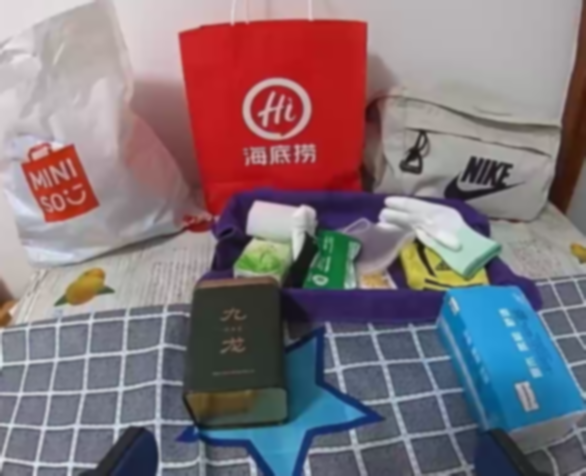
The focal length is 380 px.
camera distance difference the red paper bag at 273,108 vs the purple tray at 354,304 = 105 millimeters
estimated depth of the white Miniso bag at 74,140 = 373 millimeters
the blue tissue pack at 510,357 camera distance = 269 millimeters
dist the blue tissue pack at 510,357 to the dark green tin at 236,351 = 225 millimeters
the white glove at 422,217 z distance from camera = 476 millimeters
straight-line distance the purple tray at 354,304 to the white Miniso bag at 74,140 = 358 millimeters
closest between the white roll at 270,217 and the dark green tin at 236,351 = the dark green tin
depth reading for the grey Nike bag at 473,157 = 513 millimeters
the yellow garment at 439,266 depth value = 428 millimeters
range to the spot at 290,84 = 458 millimeters
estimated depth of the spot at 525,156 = 522 millimeters
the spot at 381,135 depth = 551 millimeters
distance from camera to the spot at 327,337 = 364 millimeters
